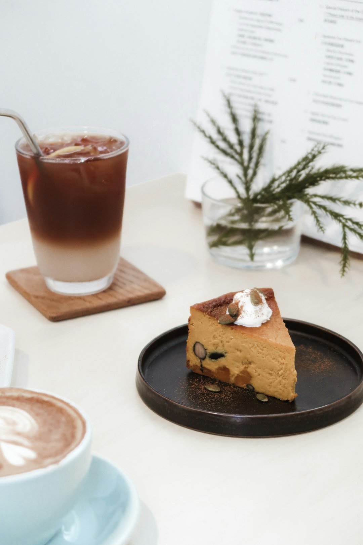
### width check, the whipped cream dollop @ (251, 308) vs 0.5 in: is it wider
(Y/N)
Y

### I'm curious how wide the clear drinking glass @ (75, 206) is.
approximately 2.8 in

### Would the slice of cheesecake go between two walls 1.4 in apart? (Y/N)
N

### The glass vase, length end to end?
approximately 3.4 in

